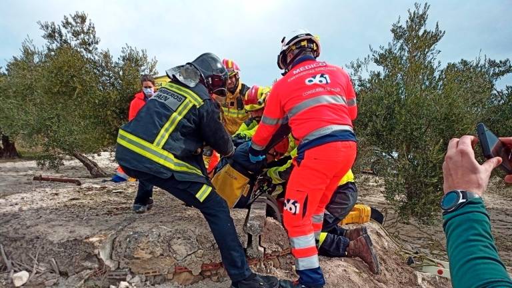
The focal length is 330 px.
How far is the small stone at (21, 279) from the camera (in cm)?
286.3
